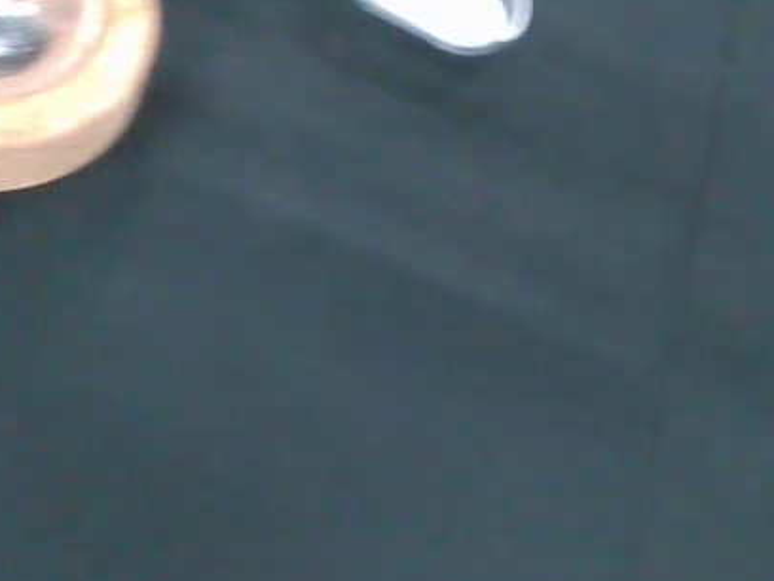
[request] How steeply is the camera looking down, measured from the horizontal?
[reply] Roughly 64 degrees
